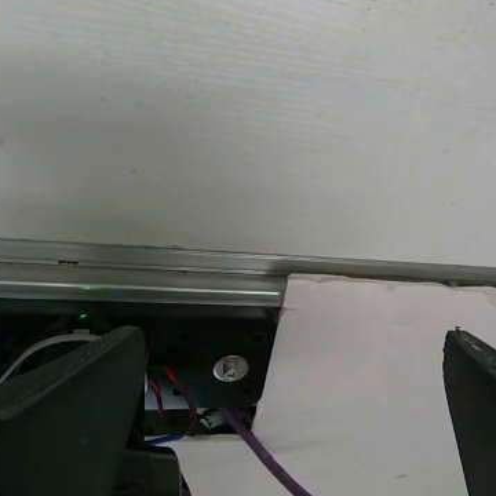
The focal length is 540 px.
**If a tool sits on the right side of the grey metal rail near <73, 276> in the camera's view and pushes it sideways, will the grey metal rail near <73, 276> move away from the gripper?**
yes

**Where, right or left, would the grey metal rail near <73, 276> be in a top-bottom flipped copy of the picture?**
left

